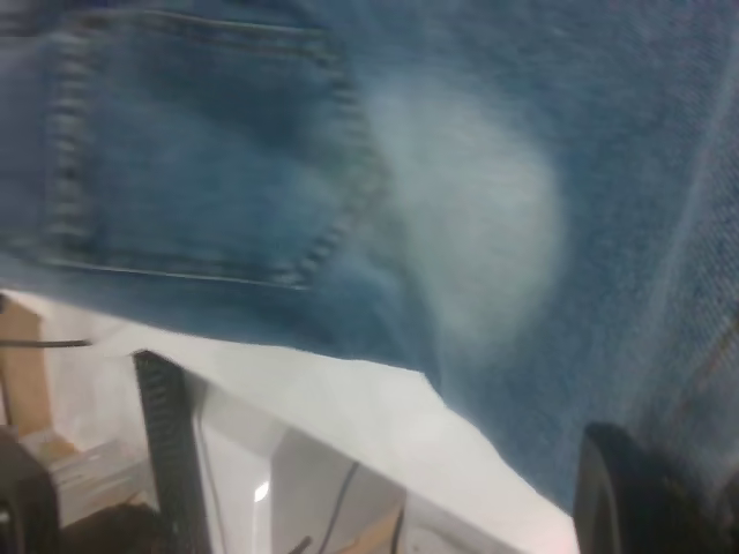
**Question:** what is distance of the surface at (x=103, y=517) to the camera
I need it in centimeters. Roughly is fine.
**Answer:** 127cm

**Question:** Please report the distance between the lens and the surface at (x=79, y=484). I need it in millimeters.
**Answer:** 1270mm

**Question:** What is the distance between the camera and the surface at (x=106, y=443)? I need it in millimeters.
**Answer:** 1354mm

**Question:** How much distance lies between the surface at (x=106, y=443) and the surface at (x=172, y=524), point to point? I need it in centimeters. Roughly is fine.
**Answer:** 20cm

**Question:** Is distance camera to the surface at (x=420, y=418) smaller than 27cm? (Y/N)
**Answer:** N

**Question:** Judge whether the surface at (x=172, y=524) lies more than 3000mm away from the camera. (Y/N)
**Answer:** N

